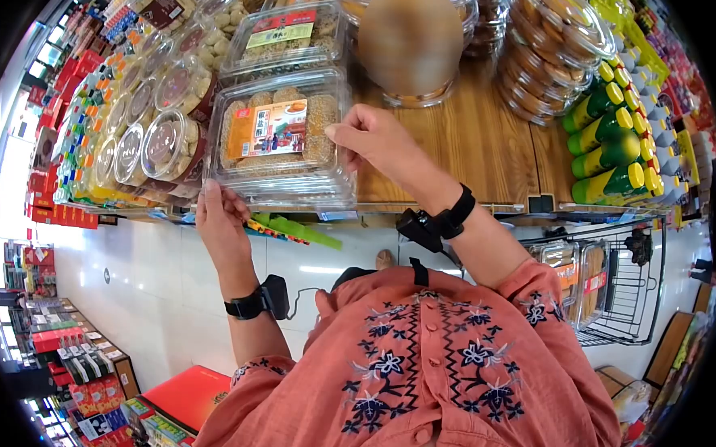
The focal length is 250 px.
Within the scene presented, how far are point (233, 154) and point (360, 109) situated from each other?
0.618 feet

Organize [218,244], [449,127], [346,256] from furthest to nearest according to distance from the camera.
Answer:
[346,256] > [449,127] > [218,244]

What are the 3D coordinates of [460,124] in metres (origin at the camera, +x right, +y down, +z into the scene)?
(0.254, -0.241, 0.540)

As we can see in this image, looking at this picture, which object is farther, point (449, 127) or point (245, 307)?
point (449, 127)

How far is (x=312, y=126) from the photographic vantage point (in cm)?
30.4

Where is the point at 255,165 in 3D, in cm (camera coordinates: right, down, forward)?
(-14.1, -8.0, 31.8)

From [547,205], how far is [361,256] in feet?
3.323

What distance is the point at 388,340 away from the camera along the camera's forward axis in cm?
22.3

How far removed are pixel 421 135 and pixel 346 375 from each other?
1.718 ft

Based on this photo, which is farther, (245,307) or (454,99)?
(454,99)

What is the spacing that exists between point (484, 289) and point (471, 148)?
0.374 m

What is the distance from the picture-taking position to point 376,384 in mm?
173

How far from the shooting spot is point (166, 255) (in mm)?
1468

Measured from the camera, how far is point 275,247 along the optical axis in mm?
1439

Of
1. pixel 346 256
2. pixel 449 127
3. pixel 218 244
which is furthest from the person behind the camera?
pixel 346 256

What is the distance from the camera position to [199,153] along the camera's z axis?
1.023ft

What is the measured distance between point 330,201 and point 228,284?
28.3cm

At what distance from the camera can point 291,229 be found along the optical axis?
0.781 m

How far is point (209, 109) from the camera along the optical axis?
343 mm

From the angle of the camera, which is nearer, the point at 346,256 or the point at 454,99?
the point at 454,99

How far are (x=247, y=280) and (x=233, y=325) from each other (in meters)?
0.082

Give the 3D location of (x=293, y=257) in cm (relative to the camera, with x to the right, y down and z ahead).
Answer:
(-38.4, 20.4, 144.3)

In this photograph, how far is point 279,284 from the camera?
1.142 ft
